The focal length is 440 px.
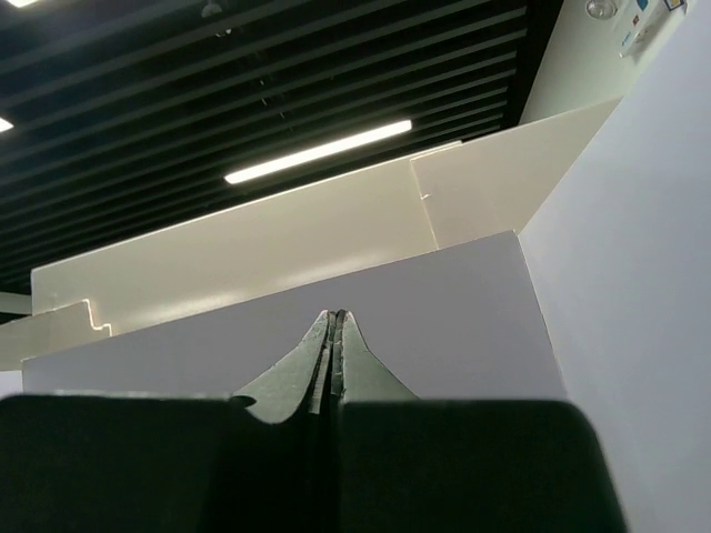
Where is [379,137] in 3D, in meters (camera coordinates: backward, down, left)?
(-2.507, -0.785, -0.135)

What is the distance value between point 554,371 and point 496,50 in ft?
5.941

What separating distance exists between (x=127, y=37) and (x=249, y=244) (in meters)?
1.179

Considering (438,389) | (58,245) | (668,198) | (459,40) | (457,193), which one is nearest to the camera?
(668,198)

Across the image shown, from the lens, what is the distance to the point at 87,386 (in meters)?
1.009

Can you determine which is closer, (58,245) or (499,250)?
(499,250)

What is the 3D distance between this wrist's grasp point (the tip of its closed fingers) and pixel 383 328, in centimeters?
76.5

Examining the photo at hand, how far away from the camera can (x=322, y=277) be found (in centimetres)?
105.2

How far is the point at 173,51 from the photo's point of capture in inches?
70.09

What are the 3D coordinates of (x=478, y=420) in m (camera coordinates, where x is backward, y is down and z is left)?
(-0.033, 0.011, -0.009)

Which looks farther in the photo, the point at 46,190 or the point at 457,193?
the point at 46,190

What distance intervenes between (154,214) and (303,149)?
1.082m

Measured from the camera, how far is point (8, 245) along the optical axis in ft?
9.057

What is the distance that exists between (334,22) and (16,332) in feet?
4.934

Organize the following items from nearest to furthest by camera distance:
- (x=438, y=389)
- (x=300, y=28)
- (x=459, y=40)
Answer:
(x=438, y=389)
(x=300, y=28)
(x=459, y=40)

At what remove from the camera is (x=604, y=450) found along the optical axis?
71.1 cm

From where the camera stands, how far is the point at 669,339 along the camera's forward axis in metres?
0.453

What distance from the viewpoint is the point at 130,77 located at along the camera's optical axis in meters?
1.824

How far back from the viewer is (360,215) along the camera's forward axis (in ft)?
3.481

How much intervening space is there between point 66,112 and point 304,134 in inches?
44.26

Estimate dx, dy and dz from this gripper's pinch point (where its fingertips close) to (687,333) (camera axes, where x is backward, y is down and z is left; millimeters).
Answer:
(-270, 43, -330)

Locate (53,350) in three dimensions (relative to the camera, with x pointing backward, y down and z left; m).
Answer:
(-1.092, 0.196, 0.766)

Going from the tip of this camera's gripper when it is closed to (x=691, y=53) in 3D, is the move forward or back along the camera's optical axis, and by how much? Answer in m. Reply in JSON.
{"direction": "forward", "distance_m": 0.185}

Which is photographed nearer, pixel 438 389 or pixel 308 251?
pixel 438 389

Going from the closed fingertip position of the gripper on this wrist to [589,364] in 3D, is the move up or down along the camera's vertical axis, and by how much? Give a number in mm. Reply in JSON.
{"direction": "down", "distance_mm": 129}

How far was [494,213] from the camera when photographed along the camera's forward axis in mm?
988

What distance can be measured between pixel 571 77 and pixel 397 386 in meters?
2.229
